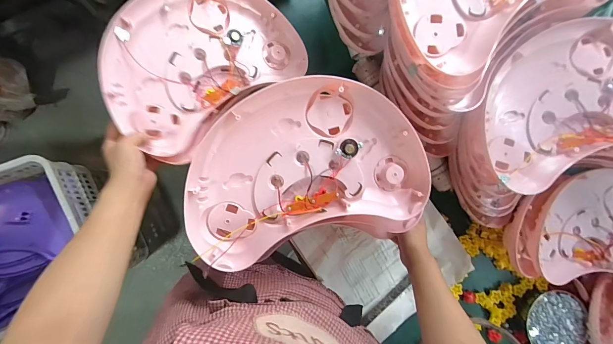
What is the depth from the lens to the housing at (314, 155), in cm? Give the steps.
Opposite edges: (185, 180), (431, 179)
Physical size across the view ≈ 35.0 cm
Apparent size = √((431 - 185)² + (180 - 179)²) = 246 px
Focal length ≈ 300 px
Depth = focal length · physical size / apparent size = 300 · 35.0 / 246 = 42.7 cm
